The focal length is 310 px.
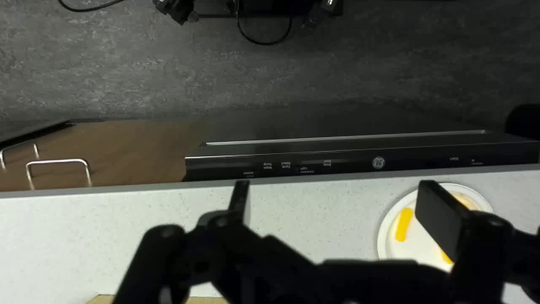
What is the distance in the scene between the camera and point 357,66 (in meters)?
1.224

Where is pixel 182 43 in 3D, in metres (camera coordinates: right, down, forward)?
(-0.333, -0.411, 1.170)

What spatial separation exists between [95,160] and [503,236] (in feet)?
2.077

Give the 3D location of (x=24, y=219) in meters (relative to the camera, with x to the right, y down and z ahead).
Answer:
(-0.354, 0.097, 0.446)

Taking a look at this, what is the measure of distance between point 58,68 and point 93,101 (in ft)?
0.563

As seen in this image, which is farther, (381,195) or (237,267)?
(381,195)

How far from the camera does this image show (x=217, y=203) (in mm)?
448

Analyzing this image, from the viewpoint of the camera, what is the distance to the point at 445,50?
1.231m

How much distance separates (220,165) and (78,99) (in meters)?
1.039

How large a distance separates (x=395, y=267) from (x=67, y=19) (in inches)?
55.39

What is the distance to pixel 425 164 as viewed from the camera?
479mm

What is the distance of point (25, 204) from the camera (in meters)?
0.438

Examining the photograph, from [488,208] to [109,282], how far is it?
1.924ft

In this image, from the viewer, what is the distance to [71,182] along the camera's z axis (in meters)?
0.486

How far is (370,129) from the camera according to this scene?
0.616 m

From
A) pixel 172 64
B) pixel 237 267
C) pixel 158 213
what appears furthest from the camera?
pixel 172 64

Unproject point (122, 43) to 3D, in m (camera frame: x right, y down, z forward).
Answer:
(-0.558, -0.410, 1.163)

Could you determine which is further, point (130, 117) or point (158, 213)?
point (130, 117)

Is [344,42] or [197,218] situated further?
[344,42]

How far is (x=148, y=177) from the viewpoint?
492mm

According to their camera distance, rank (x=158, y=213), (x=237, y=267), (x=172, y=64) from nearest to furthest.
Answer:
(x=237, y=267), (x=158, y=213), (x=172, y=64)

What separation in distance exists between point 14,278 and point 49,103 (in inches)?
38.20

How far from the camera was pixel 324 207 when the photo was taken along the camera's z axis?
0.460 meters
